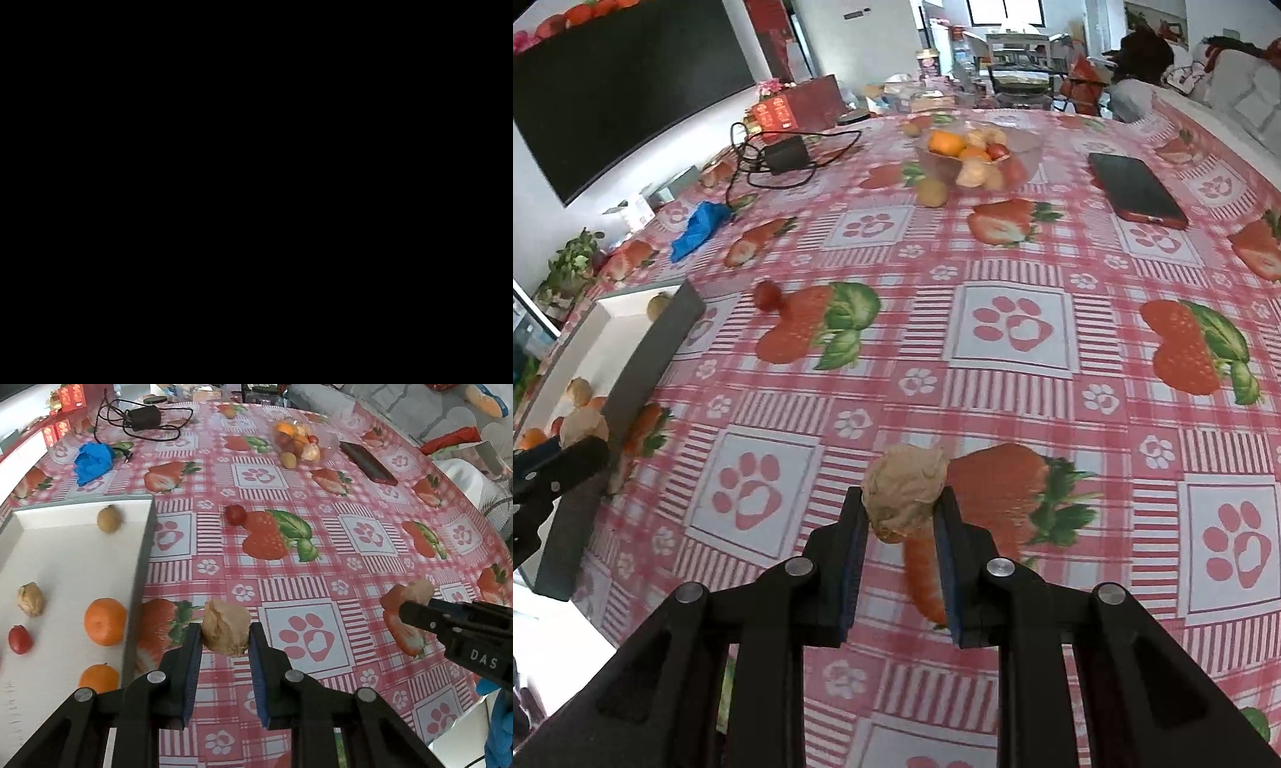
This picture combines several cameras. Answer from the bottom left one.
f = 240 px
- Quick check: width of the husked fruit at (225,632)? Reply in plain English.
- 0.9 inches
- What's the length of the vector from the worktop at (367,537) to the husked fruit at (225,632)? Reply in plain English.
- Best guess: 9.9 inches.
